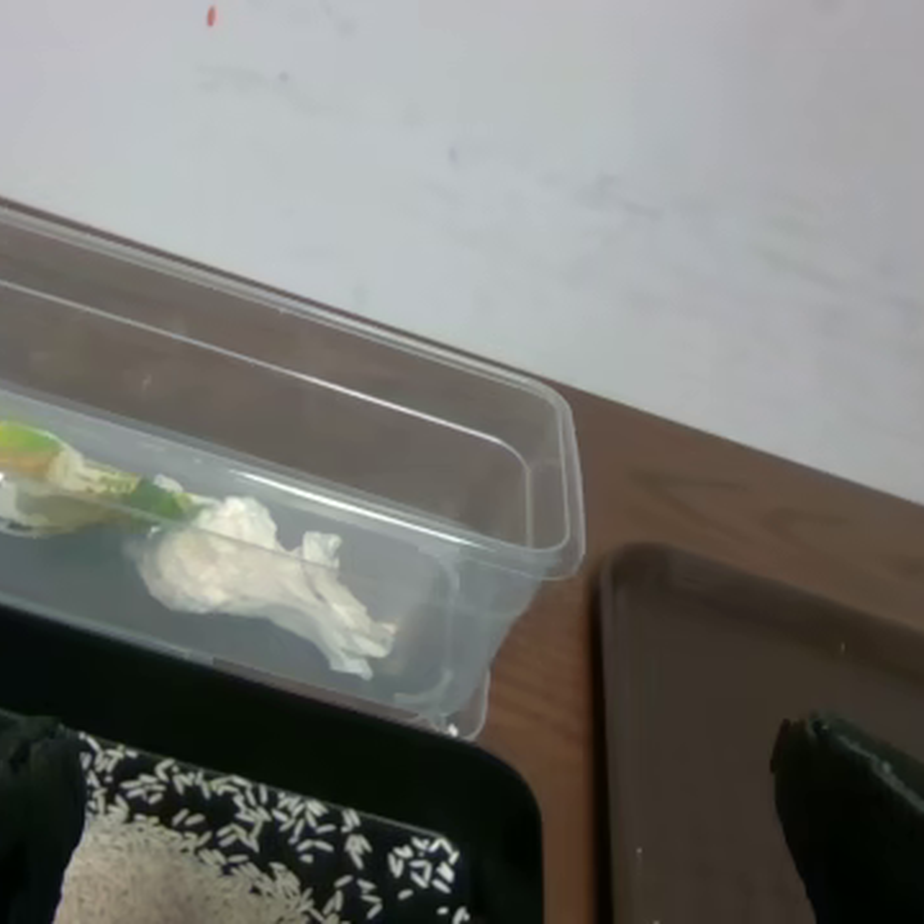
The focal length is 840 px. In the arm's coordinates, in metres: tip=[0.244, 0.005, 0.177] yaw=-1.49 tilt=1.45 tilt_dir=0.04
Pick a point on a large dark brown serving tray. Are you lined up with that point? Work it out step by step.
Large dark brown serving tray: pixel (735, 653)
Spot straight below the gripper: below the image
Error right in the image ≈ 0.226 m
Error up in the image ≈ 0.241 m
Image right, in the arm's axes = (cos(yaw), sin(yaw)) = (cos(-1.49), sin(-1.49)) = (0.081, -0.997)
Image up, in the arm's axes = (-sin(yaw), cos(yaw)) = (0.997, 0.081)
Move = error right × image right + error up × image up = 0.226 × (0.081, -0.997) + 0.241 × (0.997, 0.081) = (0.259, -0.206) m
New position = tip + move = (0.244, 0.005) + (0.259, -0.206) = (0.503, -0.201) m
Distance to move = √(0.259² + (-0.206)²) = 0.331 m
Lined up (within 0.02 m)? 0.331 ≥ 0.02, so no
